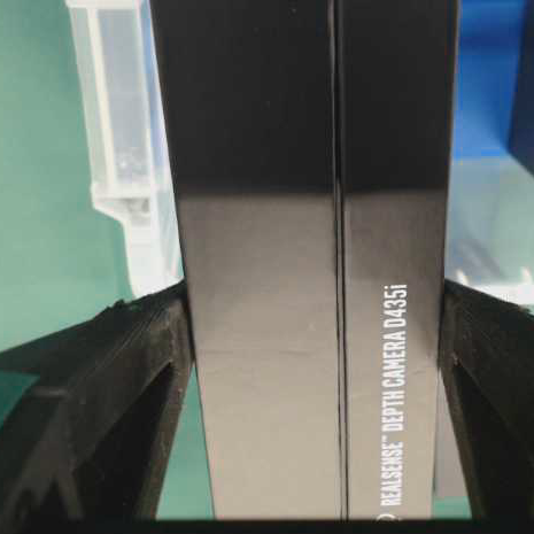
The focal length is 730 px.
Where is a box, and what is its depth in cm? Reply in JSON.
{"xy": [396, 43], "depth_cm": 13.0}
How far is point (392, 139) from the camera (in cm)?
13.8
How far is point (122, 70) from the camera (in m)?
0.261
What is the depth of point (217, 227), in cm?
14.3
